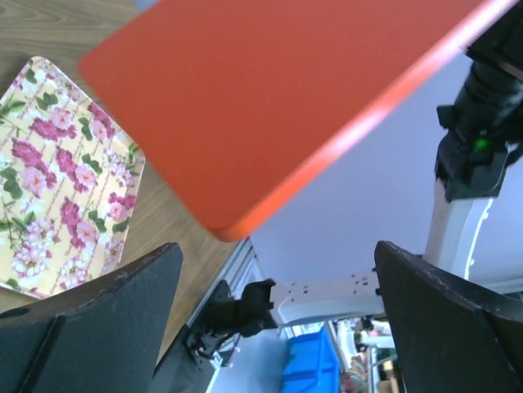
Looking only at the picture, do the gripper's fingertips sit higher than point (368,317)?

yes

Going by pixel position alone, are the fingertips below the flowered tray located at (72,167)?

yes

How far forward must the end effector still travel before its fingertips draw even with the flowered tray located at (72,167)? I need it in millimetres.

approx. 255 millimetres

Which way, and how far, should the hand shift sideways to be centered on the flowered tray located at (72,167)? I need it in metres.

0.283 metres to the left

